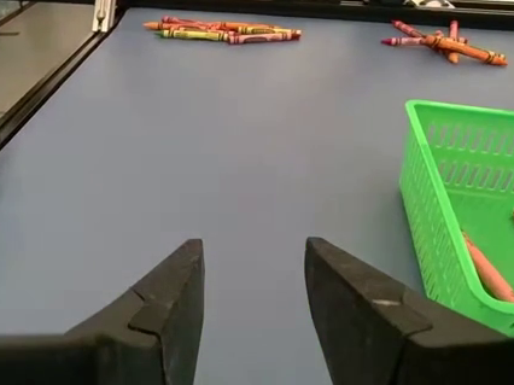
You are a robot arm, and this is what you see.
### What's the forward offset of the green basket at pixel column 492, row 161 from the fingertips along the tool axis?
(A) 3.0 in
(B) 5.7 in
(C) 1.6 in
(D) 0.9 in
B

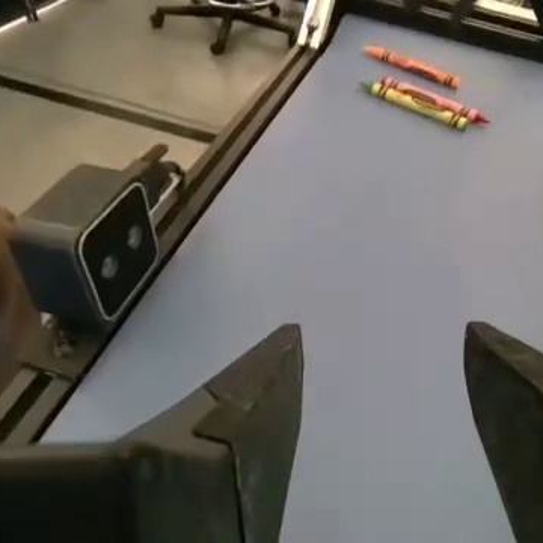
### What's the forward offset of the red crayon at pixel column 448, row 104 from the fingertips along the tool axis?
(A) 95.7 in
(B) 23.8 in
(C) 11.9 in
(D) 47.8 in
C

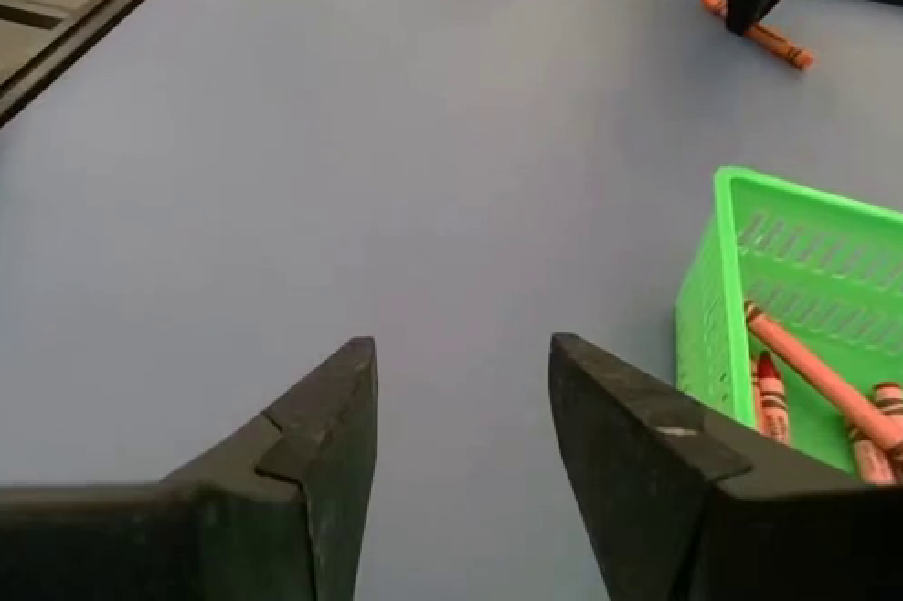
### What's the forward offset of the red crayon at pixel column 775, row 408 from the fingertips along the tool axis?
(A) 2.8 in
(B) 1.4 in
A

